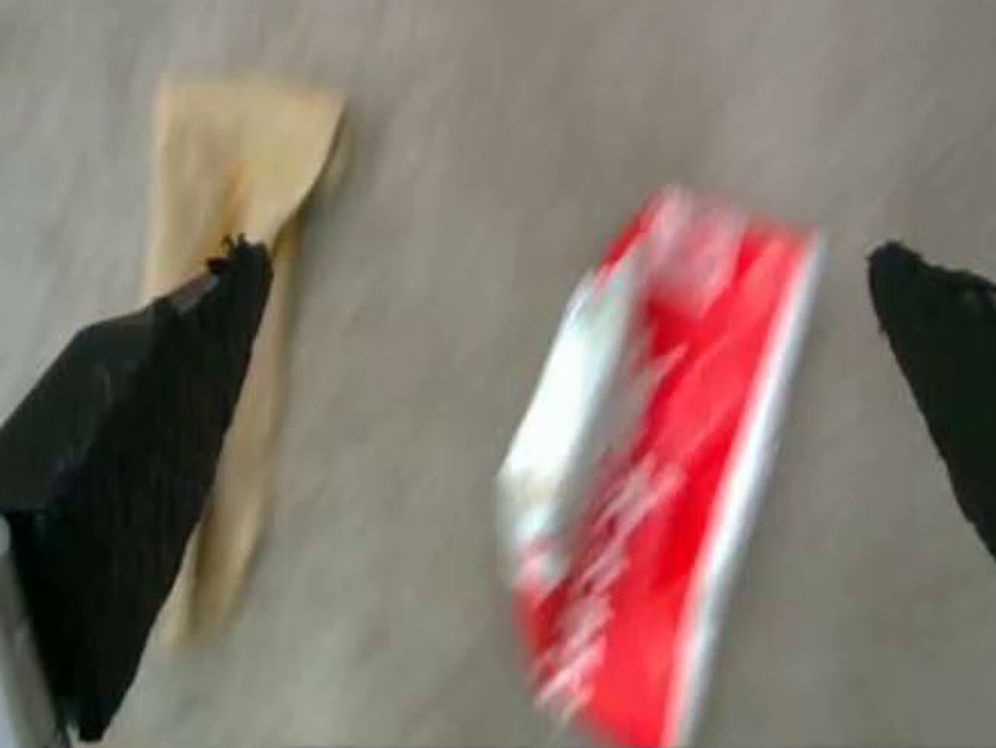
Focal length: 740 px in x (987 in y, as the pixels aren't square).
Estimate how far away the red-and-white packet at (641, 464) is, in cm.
28.7
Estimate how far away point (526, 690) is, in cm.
30.6
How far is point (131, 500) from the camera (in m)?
0.084
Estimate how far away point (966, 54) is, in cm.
29.8
